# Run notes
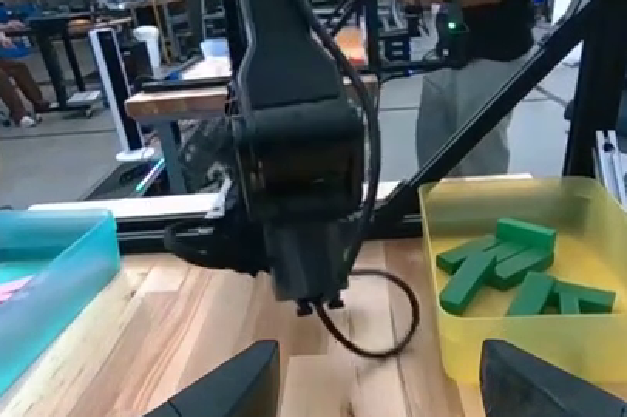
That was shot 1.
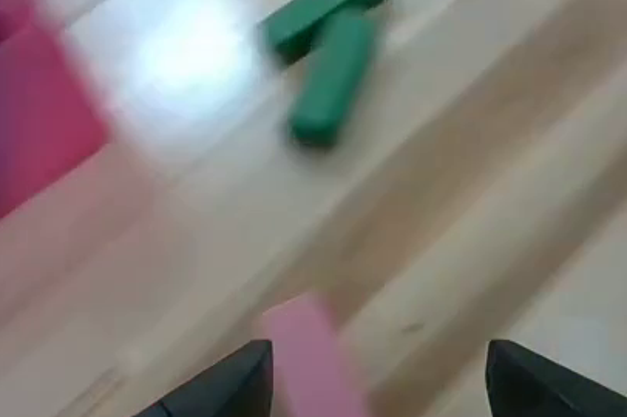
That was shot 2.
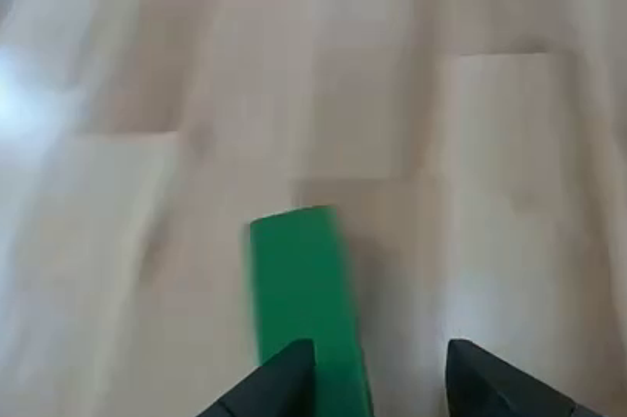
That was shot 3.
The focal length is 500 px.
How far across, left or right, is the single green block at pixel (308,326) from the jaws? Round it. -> left: 0.02 metres
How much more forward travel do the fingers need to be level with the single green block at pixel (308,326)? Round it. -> 0.01 metres
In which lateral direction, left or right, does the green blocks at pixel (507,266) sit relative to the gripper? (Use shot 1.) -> right
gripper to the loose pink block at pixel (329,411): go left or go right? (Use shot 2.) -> left
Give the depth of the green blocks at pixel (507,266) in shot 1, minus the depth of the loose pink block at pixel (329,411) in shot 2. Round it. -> 0.33 metres
